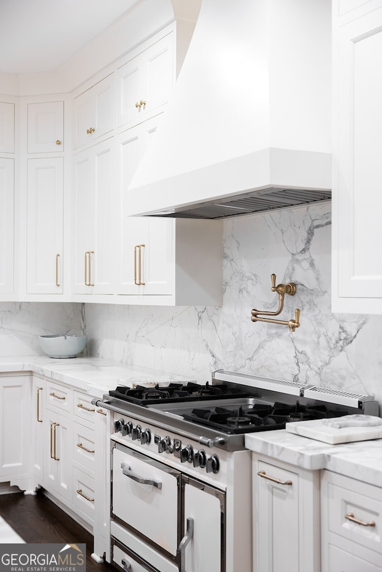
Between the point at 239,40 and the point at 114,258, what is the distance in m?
1.64

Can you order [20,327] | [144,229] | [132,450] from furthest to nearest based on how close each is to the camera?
[20,327] → [144,229] → [132,450]

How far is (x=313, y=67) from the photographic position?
2342 mm

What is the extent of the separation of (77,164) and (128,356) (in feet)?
4.46

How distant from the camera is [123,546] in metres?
2.89

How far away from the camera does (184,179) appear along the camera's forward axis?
8.37 feet

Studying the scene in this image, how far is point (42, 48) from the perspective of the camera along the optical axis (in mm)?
4066

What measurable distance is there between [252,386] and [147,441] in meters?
0.55

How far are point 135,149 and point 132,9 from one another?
75cm

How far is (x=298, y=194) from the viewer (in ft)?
7.89

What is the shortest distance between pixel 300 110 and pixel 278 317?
1.00 meters

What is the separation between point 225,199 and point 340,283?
675 mm

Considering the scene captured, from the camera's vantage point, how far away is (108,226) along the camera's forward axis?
3883 millimetres

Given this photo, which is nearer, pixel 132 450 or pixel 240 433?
pixel 240 433

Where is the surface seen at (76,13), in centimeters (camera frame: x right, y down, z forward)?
(-64, -151, 351)

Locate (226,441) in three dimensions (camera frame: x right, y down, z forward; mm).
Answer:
(118, 515, 2100)

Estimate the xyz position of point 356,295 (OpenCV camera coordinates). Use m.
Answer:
(0.52, 0.03, 1.99)

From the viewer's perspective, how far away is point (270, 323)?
2945 millimetres

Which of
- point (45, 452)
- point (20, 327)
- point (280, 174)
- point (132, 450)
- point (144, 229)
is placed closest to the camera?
point (280, 174)

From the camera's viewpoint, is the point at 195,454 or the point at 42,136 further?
the point at 42,136

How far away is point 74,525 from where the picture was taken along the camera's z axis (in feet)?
11.9

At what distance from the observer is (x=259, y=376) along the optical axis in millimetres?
2984

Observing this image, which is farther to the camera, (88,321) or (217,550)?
(88,321)
